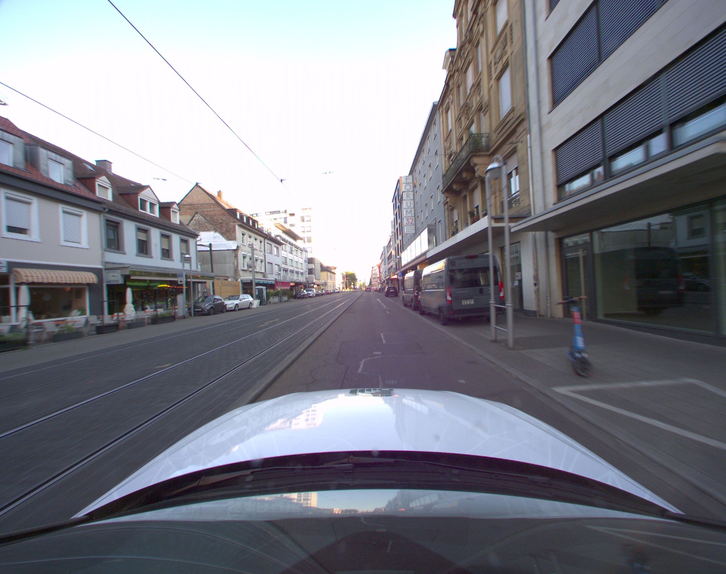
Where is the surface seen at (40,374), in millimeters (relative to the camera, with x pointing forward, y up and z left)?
(5417, -1749, 6531)

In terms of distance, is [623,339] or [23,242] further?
[23,242]

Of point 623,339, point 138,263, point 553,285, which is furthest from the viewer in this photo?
point 138,263

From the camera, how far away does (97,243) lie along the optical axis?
16.7 m

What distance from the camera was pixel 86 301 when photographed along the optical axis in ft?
52.2

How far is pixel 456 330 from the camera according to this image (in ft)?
29.4

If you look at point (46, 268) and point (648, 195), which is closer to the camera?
point (648, 195)

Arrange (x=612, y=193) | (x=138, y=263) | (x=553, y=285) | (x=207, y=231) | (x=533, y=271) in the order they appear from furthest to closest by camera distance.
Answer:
(x=207, y=231) → (x=138, y=263) → (x=533, y=271) → (x=553, y=285) → (x=612, y=193)

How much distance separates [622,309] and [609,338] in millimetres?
4622

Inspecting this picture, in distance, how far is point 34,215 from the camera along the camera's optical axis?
44.6 ft

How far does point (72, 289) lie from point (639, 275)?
27.8 metres

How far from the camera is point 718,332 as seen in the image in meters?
6.38

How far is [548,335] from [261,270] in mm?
41451

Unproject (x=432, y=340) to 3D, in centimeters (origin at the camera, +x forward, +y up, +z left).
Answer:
(756, -151, -179)

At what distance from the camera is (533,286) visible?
421 inches

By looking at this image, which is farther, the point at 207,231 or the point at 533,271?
the point at 207,231

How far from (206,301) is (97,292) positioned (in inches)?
234

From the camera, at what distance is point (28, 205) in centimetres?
1346

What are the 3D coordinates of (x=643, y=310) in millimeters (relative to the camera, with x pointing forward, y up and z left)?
(9869, -891, -10013)

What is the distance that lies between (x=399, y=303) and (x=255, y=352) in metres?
17.4

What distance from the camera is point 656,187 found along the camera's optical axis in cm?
539

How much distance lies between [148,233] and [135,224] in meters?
1.22

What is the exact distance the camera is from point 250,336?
8920mm
